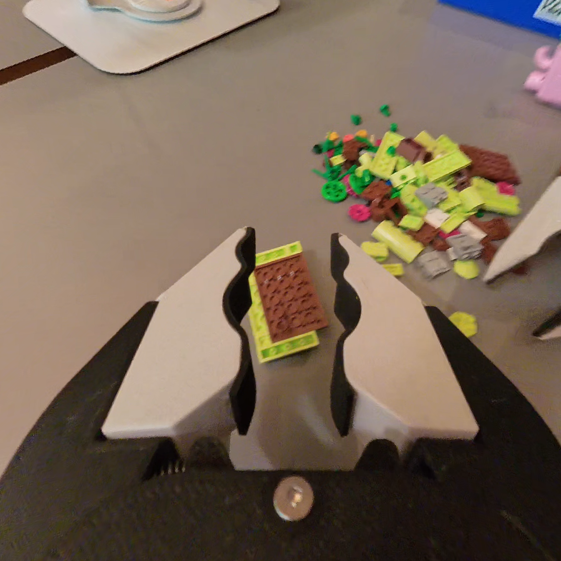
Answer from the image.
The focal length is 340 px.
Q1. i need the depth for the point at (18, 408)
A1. 173 millimetres.

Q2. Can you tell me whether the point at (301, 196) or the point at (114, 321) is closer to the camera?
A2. The point at (114, 321).

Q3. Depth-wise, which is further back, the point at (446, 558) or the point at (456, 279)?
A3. The point at (456, 279).

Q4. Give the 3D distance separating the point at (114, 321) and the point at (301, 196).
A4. 146 millimetres.

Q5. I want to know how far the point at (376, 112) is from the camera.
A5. 293 millimetres.

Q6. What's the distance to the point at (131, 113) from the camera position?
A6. 277 millimetres.

